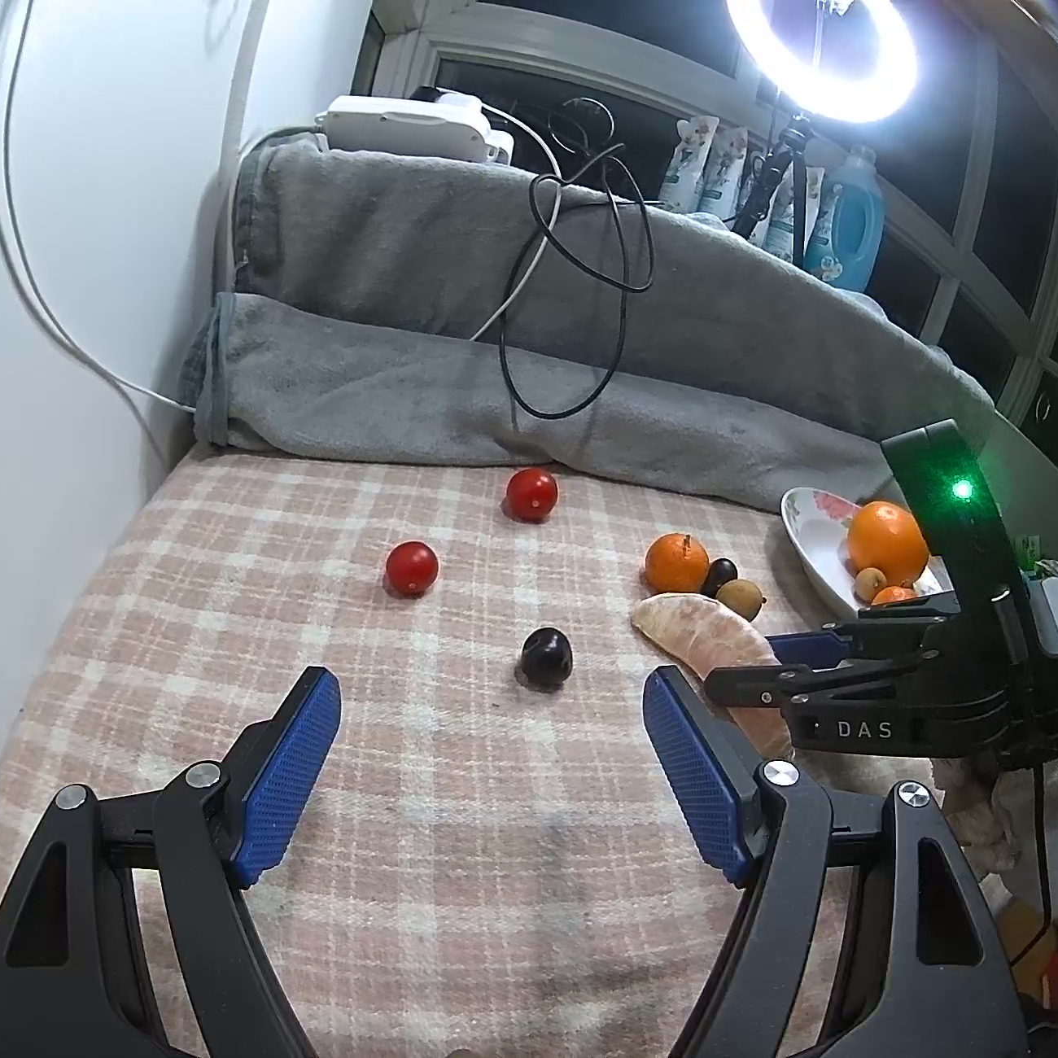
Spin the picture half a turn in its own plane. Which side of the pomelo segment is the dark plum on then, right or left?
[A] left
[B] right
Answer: B
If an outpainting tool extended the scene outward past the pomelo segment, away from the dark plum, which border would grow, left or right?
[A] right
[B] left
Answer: A
